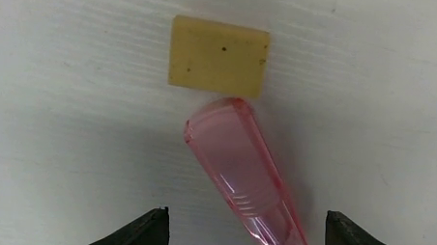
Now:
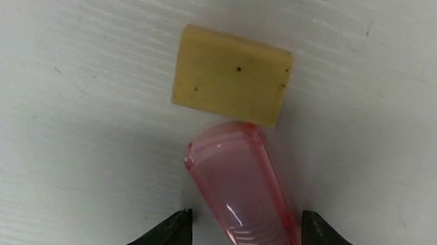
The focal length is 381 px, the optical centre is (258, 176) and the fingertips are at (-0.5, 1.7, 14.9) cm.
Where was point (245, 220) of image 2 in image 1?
[240, 186]
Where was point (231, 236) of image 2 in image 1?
[230, 202]
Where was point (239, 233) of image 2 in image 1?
[236, 198]
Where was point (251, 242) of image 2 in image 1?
[249, 206]
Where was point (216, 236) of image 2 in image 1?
[215, 207]
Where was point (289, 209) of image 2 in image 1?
[279, 176]
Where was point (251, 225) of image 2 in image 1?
[247, 190]
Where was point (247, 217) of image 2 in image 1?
[242, 183]
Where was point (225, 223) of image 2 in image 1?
[224, 190]
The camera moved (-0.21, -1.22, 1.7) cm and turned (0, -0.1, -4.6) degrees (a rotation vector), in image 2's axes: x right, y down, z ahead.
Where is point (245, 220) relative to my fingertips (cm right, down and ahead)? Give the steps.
In image 1: (240, 186)
Lens distortion: small
Without the rotation = (240, 186) rotated by (0, 0.1, 4.6) degrees = (240, 185)
Disparity in y = 185 − 220 = -35 px
Pixels from centre = 185 − 176 = 9 px
Depth = (focal length × move down − pixels from centre × move ahead) / disparity = (381 × (-1.22) − 9 × 1.7) / (-35) = (-464.82 − 15.3) / (-35) = -480.12 / (-35) = 13.7 cm
Right of the camera = (x − centre x) × depth / focal length = (245 − 258) × 13.7 / 381 = -0.5 cm
Down from the camera = (y − centre y) × depth / focal length = (220 − 176) × 13.7 / 381 = 1.6 cm
From the fingertips = (right, down, depth) − fingertips = (-0.5, 1.6, 13.7) − (-0.5, 1.7, 14.9) = (0.0, -0.1, -1.2) cm
Would the fingertips close on that exact spot? maybe
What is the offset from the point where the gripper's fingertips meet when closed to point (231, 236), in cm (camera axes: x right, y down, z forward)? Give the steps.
In image 1: (230, 202)
Lens distortion: small
Without the rotation = (230, 202) rotated by (0, 0.1, 4.6) degrees = (229, 200)
Disparity in y = 200 − 236 = -36 px
Pixels from centre = 200 − 176 = 24 px
Depth = (focal length × move down − pixels from centre × move ahead) / disparity = (381 × (-1.22) − 24 × 1.7) / (-36) = (-464.82 − 40.8) / (-36) = -505.62 / (-36) = 14.0 cm
Right of the camera = (x − centre x) × depth / focal length = (231 − 258) × 14.0 / 381 = -1.0 cm
Down from the camera = (y − centre y) × depth / focal length = (236 − 176) × 14.0 / 381 = 2.2 cm
From the fingertips = (right, down, depth) − fingertips = (-1.0, 2.2, 14.0) − (-0.5, 1.7, 14.9) = (-0.5, 0.5, -0.9) cm
Would the fingertips close on that exact spot? yes
